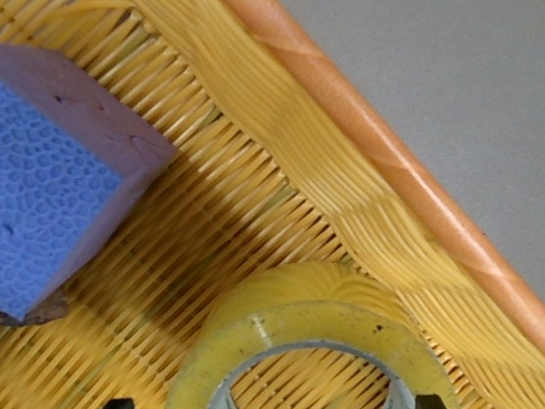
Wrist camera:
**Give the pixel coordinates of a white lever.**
No white lever in view, so I can't say.

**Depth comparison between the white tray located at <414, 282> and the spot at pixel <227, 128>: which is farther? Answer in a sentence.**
No white tray in view, so I can't say.

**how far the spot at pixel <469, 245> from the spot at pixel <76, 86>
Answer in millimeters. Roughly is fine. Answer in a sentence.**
My estimate is 142 mm.

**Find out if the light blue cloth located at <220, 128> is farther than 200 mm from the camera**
This photo doesn't show any light blue cloth.

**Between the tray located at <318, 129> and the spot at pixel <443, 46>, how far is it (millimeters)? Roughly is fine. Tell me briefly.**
Estimated: 88 mm.

